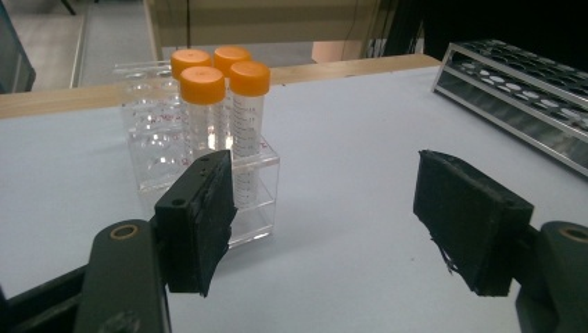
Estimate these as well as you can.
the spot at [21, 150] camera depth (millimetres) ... 264
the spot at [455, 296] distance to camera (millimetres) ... 203
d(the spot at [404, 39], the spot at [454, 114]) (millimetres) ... 1192
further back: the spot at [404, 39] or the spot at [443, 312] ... spot at [404, 39]
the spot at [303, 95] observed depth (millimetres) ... 400
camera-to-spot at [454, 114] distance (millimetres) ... 407
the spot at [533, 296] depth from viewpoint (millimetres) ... 63
